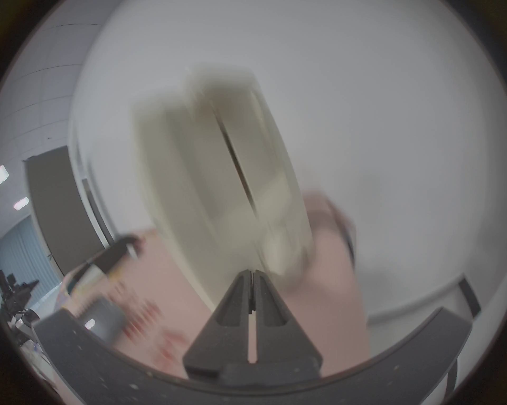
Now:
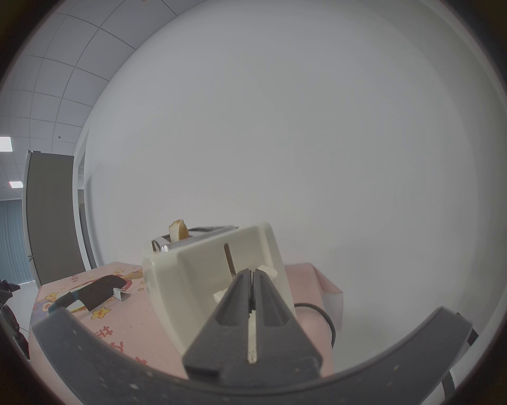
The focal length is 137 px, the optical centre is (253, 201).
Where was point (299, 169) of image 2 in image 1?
[295, 79]
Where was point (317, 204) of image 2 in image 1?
[320, 116]
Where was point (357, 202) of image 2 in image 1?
[364, 114]
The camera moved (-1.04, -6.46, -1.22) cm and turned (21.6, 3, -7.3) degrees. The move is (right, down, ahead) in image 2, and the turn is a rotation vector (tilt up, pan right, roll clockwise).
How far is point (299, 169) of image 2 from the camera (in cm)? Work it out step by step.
Match in image 1: (295, 79)
Lens distortion: too large to triangulate
Depth by eye ≈ 30.6 cm
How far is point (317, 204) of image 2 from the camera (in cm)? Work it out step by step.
Match in image 1: (320, 116)
Lens distortion: too large to triangulate
Depth by eye ≈ 30.3 cm
